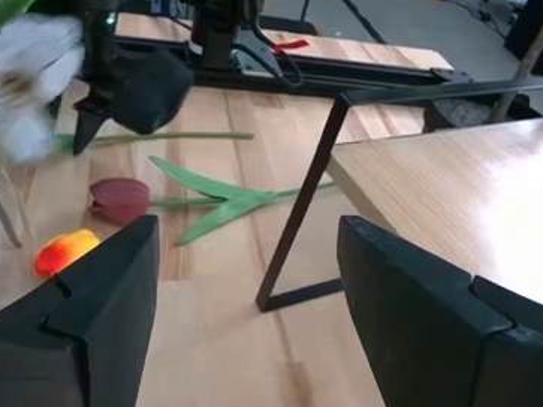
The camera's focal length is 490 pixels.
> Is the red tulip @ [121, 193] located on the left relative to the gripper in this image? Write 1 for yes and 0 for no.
1
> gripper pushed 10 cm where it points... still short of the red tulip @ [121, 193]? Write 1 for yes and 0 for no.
1
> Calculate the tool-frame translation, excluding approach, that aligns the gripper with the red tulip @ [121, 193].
8.3 cm to the left / 10.2 cm down
